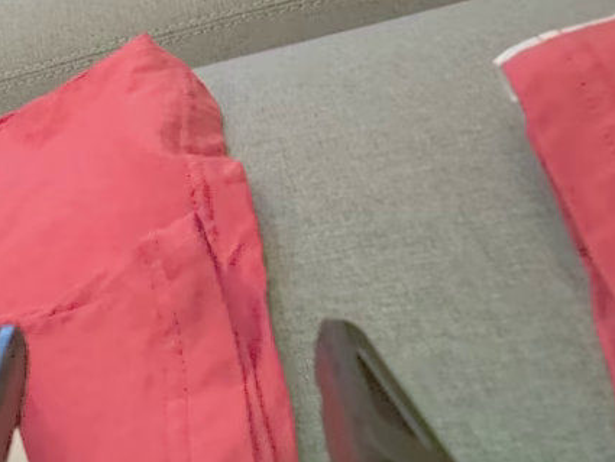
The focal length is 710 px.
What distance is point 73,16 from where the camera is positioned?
17.90 inches

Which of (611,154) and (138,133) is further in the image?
(138,133)

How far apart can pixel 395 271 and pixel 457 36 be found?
0.14 metres

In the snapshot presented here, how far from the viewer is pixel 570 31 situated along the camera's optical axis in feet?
0.64

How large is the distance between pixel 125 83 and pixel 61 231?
0.256ft

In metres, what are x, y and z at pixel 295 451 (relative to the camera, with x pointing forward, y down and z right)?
(0.140, 0.043, -0.002)

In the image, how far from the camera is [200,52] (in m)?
0.44

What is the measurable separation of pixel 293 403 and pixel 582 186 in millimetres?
76

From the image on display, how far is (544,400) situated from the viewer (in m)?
0.15

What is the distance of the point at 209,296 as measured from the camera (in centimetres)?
15.9

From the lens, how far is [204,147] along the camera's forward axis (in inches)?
8.92

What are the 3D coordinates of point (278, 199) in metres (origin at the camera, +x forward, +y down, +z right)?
(0.211, -0.009, -0.009)

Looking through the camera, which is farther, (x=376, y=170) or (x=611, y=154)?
(x=376, y=170)

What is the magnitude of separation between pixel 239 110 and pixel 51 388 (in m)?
0.14

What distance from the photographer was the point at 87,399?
0.15 m

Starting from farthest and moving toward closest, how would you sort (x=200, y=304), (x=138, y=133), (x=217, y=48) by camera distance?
1. (x=217, y=48)
2. (x=138, y=133)
3. (x=200, y=304)

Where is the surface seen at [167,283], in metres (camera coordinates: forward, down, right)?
(0.163, 0.012, -0.033)

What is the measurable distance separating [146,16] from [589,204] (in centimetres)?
35.0

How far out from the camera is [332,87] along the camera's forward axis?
0.27 m

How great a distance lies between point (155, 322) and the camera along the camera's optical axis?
15.9 cm

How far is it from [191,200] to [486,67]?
0.398 feet

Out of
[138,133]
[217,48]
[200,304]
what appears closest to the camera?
[200,304]

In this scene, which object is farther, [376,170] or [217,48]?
[217,48]
